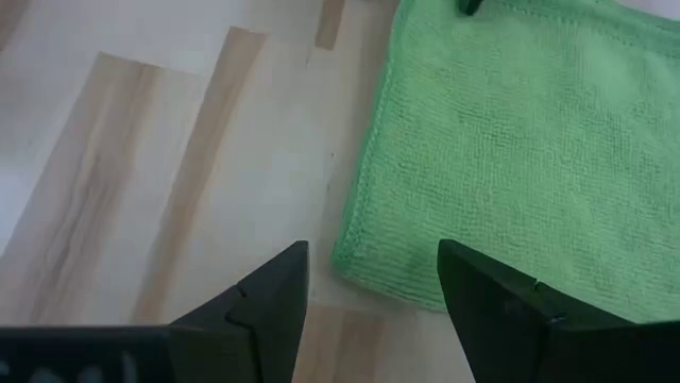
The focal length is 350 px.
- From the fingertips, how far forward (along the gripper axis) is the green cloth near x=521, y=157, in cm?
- About 4.2 cm
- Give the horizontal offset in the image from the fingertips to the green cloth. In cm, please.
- 6.3 cm right
